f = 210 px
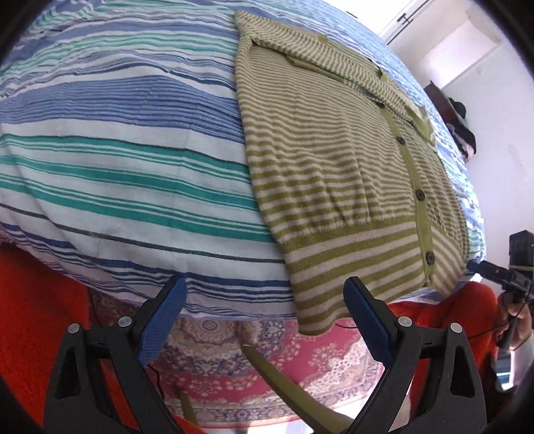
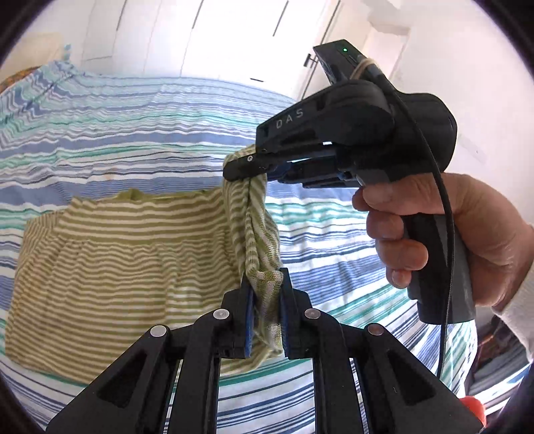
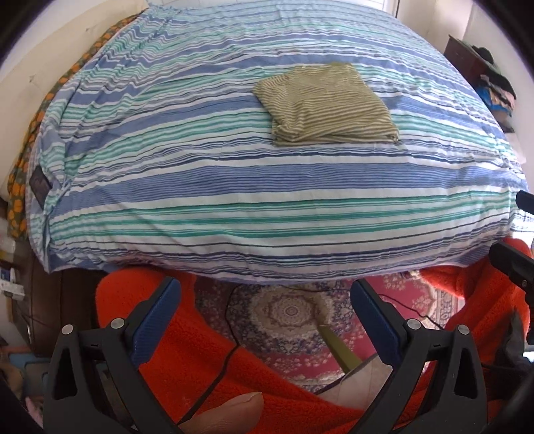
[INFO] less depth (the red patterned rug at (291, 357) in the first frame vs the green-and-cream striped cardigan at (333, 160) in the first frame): the green-and-cream striped cardigan
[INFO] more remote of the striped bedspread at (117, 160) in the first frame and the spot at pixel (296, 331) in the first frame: the spot at pixel (296, 331) in the first frame
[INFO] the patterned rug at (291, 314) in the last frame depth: 661 mm
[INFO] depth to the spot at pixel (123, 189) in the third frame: 327 mm
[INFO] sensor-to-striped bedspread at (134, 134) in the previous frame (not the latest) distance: 409 mm
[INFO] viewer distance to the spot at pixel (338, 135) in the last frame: 313 mm
